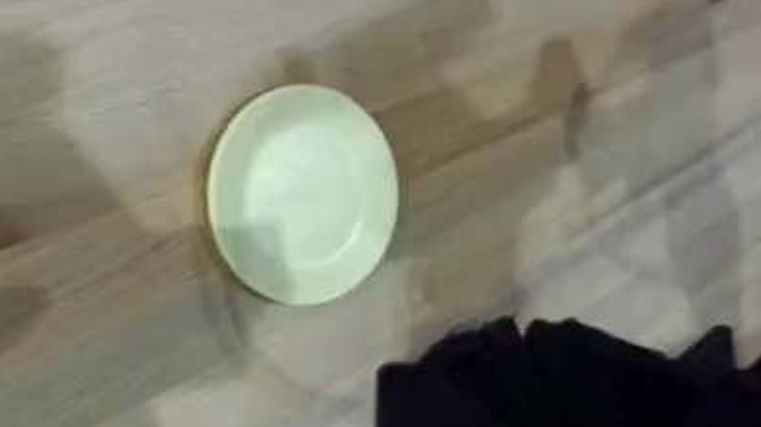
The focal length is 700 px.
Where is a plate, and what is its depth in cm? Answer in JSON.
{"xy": [304, 194], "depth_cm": 37.4}
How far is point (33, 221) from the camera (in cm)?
30.2
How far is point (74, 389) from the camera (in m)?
0.321
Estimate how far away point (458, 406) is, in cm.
15.7
